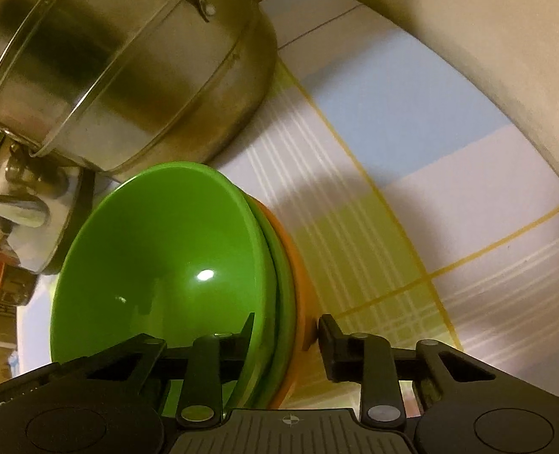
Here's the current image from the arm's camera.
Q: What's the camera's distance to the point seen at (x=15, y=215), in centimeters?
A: 30.3cm
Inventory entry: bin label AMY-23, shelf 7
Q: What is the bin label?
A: AMY-23
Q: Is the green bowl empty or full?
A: Empty
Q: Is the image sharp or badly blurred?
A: Fairly sharp
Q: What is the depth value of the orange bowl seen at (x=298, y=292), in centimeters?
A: 11.8cm
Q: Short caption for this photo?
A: Nested plastic bowls beside metal cookware
